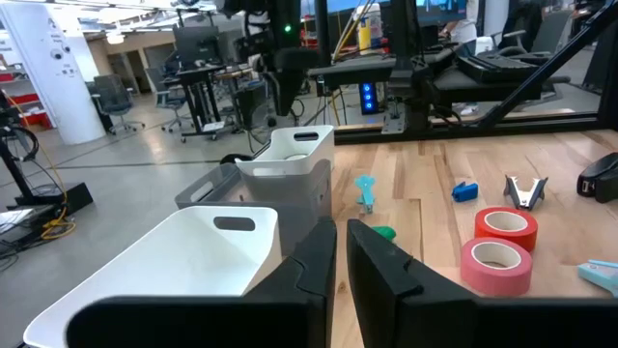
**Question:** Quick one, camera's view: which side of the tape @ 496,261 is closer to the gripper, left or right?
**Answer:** left

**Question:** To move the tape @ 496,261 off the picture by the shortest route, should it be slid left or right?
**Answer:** right

